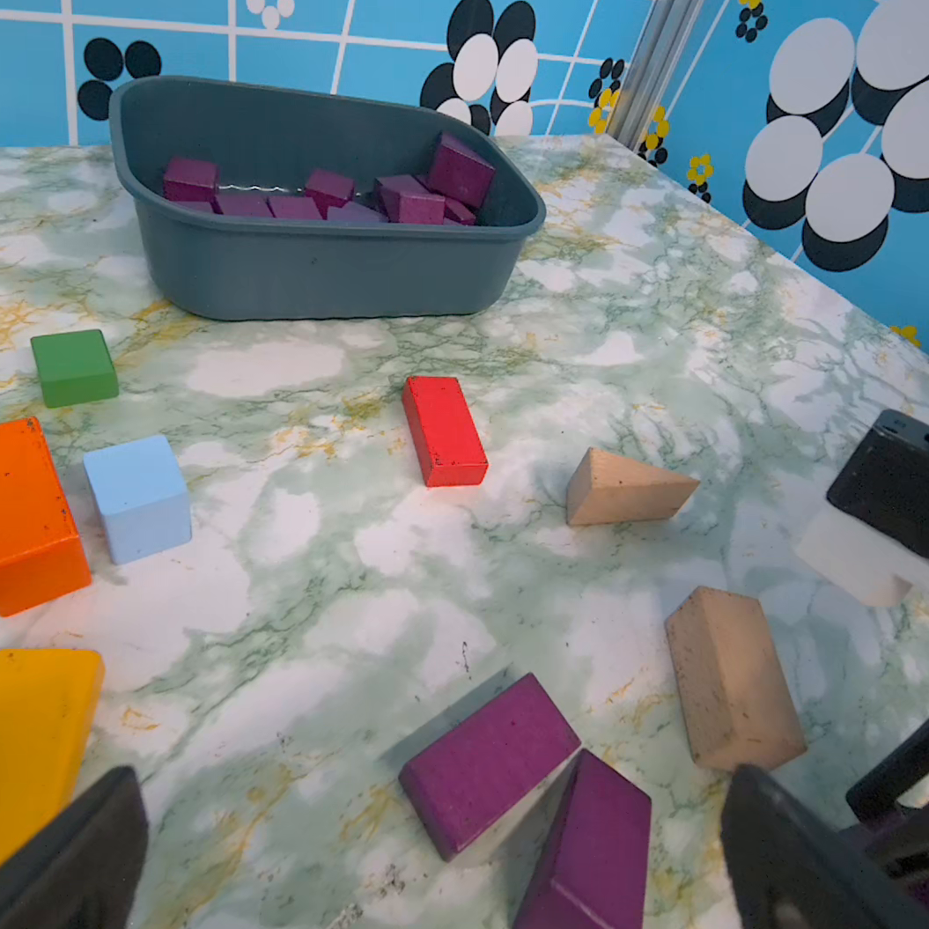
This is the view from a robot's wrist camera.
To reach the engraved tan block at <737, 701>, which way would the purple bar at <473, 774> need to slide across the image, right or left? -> Right.
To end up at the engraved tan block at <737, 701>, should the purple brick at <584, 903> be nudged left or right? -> Right.
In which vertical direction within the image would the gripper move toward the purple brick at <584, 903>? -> Down.
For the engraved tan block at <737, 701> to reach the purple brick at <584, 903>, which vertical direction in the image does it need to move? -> Down.
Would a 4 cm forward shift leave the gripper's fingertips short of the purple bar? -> Yes.
